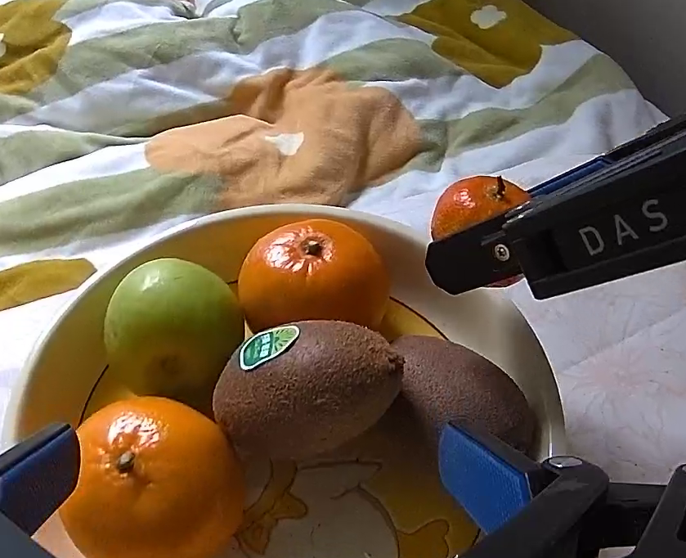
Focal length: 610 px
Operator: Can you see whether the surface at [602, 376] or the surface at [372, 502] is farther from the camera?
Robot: the surface at [602, 376]
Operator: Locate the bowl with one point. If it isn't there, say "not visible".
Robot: [522, 334]
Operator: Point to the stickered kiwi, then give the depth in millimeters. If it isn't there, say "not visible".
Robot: [306, 391], 182 millimetres
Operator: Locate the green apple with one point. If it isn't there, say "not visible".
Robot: [171, 334]
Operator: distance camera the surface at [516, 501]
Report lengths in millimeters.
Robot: 104 millimetres
